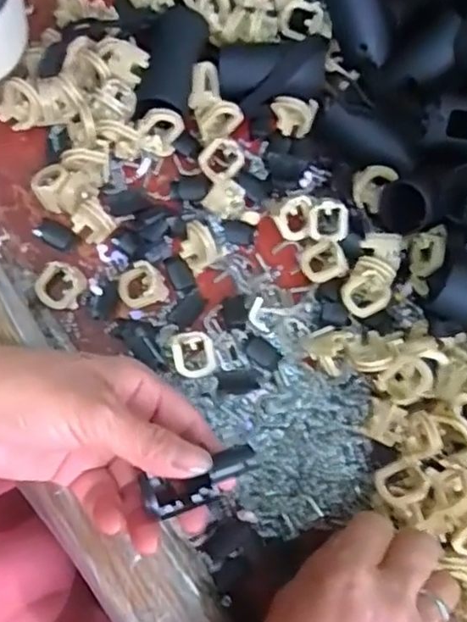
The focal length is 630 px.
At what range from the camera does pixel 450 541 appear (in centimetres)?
32.2

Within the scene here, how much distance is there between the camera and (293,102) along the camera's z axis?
14.76 inches

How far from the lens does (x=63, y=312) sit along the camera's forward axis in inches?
13.42

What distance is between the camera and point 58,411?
0.247 metres

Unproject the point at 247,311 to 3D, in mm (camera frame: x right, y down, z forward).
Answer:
(7, 2, 357)

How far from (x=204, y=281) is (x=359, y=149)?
12.1 cm

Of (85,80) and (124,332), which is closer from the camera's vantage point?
(124,332)

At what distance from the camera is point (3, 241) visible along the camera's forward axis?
0.343 metres

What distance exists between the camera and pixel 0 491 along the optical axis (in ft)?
1.165

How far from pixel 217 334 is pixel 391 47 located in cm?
20.8

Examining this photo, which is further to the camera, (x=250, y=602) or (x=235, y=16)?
(x=235, y=16)

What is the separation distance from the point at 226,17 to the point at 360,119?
0.328 feet

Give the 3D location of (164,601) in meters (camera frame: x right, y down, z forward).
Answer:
(-0.035, 0.144, 0.299)

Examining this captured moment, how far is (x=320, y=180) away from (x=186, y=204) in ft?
0.277

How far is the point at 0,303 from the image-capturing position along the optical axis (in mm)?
322

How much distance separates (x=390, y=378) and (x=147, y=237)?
0.506 ft

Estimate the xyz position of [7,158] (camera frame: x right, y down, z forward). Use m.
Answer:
(-0.130, -0.086, 0.361)

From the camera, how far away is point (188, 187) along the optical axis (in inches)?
14.68

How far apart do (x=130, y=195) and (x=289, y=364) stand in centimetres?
13.4

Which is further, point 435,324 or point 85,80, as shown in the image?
point 85,80

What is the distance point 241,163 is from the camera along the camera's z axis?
375mm
